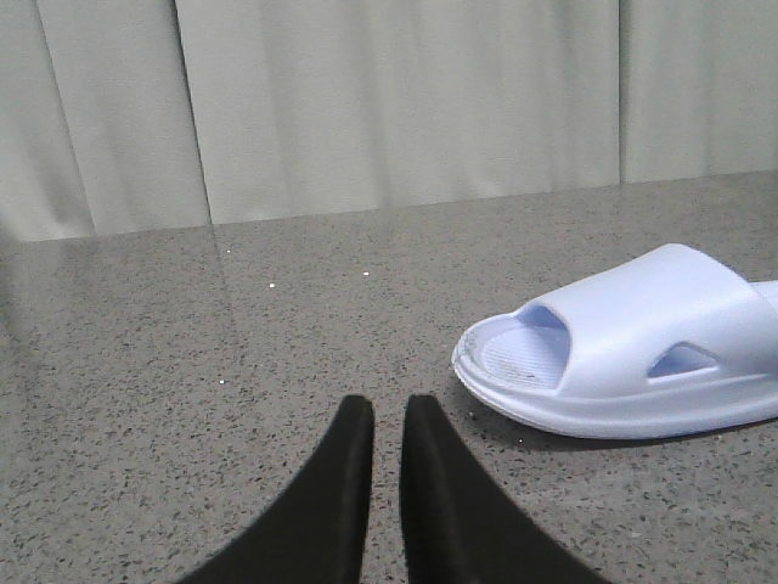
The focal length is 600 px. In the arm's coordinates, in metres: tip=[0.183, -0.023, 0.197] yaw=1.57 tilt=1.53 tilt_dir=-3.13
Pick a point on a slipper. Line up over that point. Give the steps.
Slipper: at (632, 353)
Where the gripper would land: below the image
Gap right in the image ≈ 0.097 m
Gap up in the image ≈ 0.120 m
Image right, in the arm's axes = (cos(yaw), sin(yaw)) = (cos(1.57), sin(1.57)) = (0.001, 1.000)
Image up, in the arm's axes = (-sin(yaw), cos(yaw)) = (-1.000, 0.001)
Move = gap right * image right + gap up * image up = 0.097 * (0.001, 1.000) + 0.120 * (-1.000, 0.001) = (-0.120, 0.097) m
Goal = tip + move = (0.183, -0.023) + (-0.120, 0.097) = (0.063, 0.074) m
Distance to move = sqrt((-0.120)^2 + 0.097^2) = 0.154 m
Already lined up (within 0.02 m)? 0.154 >= 0.02, so no
